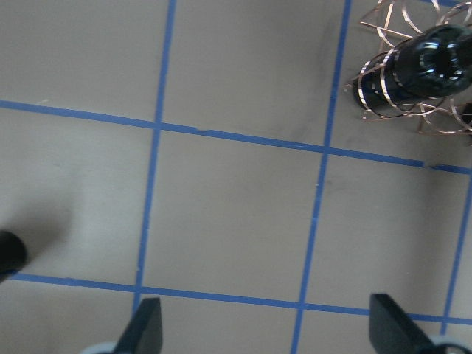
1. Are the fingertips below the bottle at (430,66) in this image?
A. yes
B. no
A
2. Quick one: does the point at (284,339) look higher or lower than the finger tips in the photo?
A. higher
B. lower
B
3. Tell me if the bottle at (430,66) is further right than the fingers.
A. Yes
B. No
A
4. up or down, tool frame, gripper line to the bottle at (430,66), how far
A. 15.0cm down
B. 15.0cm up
B
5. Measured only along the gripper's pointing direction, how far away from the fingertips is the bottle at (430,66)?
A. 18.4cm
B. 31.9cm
A
